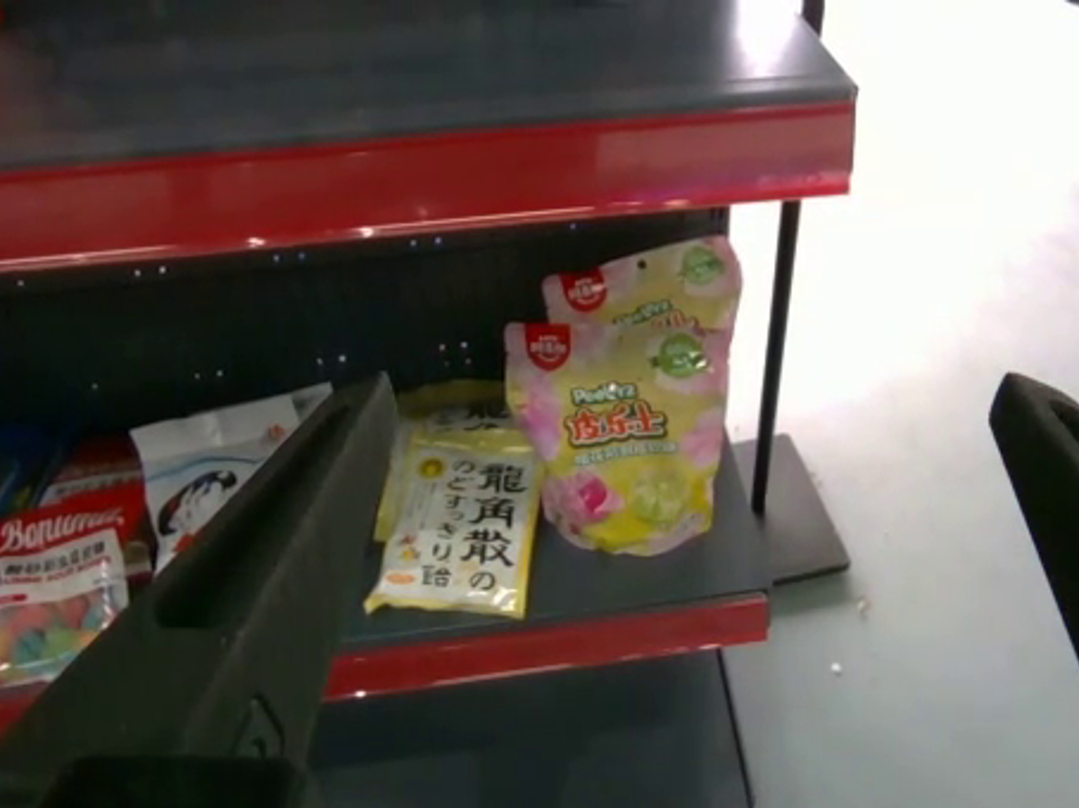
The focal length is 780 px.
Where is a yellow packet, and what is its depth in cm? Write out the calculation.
Location: (614, 388)
Opposite edges: (528, 439), (723, 439)
Apparent size = 723 - 528 = 195 px
Real size ≈ 15.5 cm
Distance = focal length × real size / apparent size = 780 × 15.5 / 195 = 62.0 cm
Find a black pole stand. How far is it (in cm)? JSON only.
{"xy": [809, 554], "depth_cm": 125.7}
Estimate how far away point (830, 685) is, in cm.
114.0
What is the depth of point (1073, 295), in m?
1.706
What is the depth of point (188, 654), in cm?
7.3
